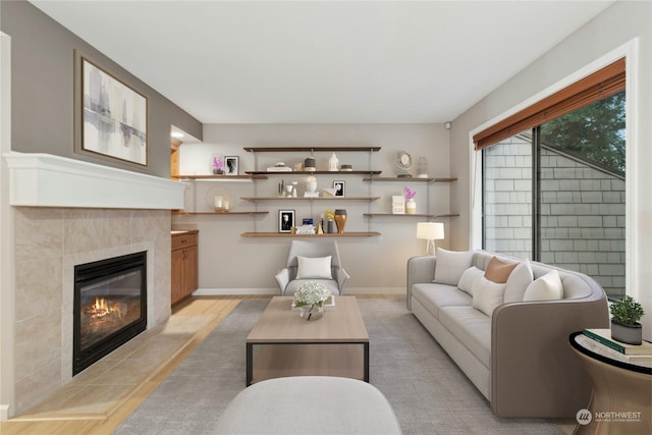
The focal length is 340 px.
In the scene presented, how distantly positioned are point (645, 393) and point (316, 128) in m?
4.41

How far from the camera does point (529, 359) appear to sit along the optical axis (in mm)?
1958

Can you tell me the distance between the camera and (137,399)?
223cm

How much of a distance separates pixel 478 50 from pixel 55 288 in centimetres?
364

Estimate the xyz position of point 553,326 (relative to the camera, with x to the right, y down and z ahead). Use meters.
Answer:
(1.32, 0.63, 1.96)

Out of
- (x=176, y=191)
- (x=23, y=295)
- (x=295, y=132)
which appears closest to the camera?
(x=23, y=295)

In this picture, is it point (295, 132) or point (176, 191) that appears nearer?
point (176, 191)

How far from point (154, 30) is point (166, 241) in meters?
2.27

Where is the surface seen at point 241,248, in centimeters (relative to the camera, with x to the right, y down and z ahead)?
(-126, 46, 505)

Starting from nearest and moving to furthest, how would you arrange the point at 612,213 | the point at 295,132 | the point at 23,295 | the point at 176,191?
the point at 23,295, the point at 612,213, the point at 176,191, the point at 295,132

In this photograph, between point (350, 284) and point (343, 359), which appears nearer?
point (343, 359)

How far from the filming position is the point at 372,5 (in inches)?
84.8

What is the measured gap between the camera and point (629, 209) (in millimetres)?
2049

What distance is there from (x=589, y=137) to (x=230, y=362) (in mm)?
3355

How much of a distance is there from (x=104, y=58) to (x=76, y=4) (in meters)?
0.73

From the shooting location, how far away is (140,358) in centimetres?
285

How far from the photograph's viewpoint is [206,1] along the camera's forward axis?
211 cm

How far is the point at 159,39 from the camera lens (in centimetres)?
258

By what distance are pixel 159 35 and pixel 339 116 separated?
258cm

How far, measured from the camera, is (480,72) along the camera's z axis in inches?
126

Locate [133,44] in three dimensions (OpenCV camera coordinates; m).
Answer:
(-1.53, -1.38, 2.67)

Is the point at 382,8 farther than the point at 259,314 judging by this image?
No

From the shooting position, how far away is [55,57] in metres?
2.36
